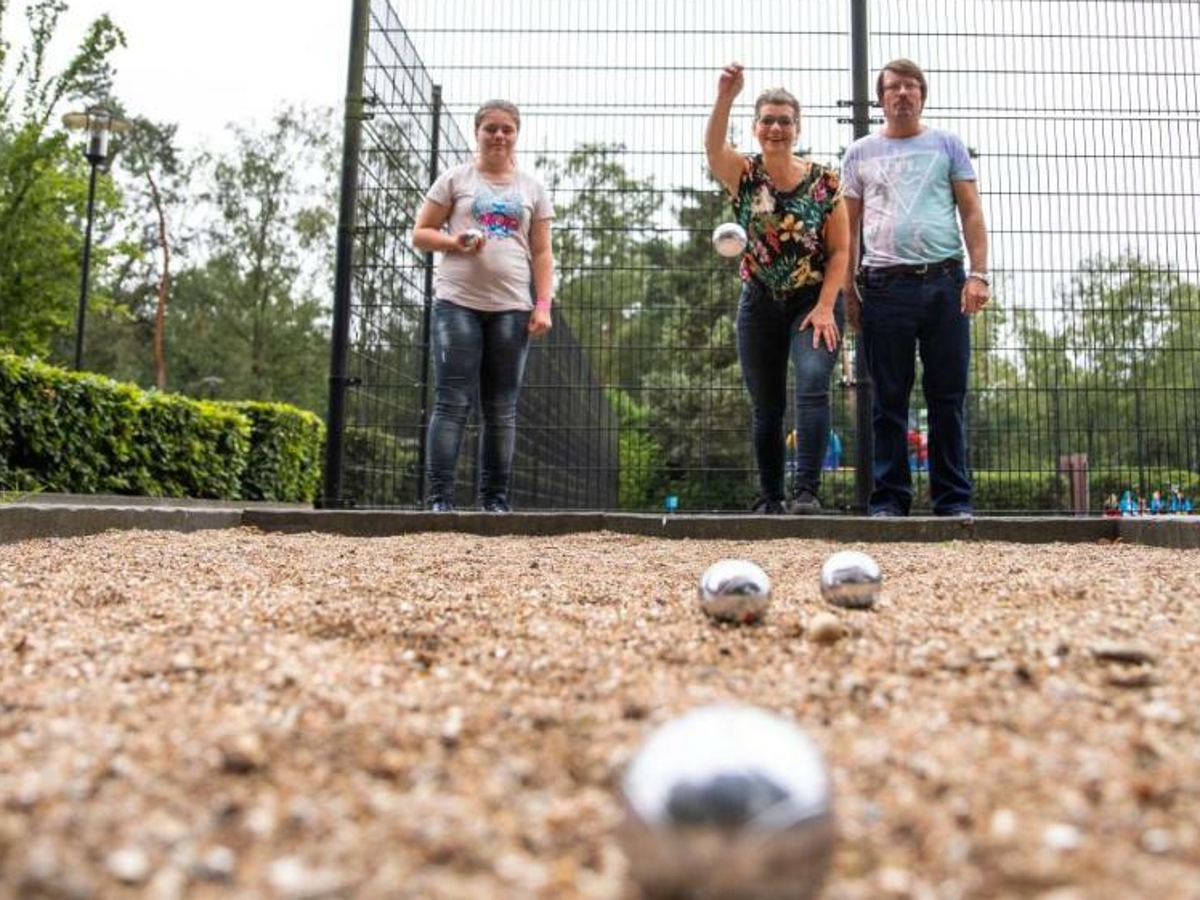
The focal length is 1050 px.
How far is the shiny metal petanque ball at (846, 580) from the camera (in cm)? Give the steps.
Endpoints: (817, 580), (882, 580)
Real span ≈ 12.4 cm
Apparent span = 882 - 817 = 65 px
Depth = focal length × real span / apparent span = 1050 × 12.4 / 65 = 200.3 cm
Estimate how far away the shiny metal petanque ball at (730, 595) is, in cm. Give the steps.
Endpoints: (697, 591), (772, 591)
Real span ≈ 13.1 cm
Apparent span = 772 - 697 = 75 px
Depth = focal length × real span / apparent span = 1050 × 13.1 / 75 = 183.4 cm
